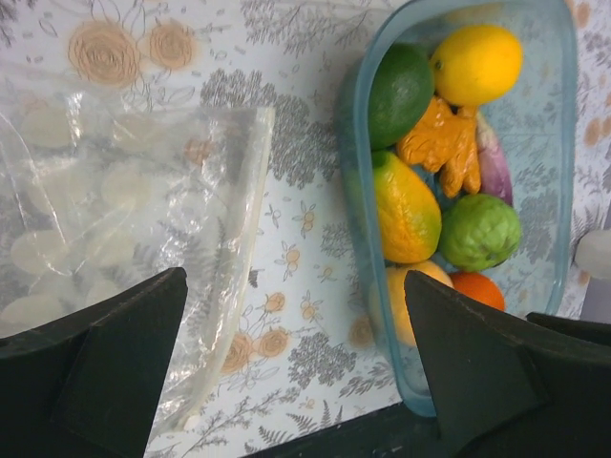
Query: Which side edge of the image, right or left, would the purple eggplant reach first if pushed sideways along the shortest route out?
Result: right
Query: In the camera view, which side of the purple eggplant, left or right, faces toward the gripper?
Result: left
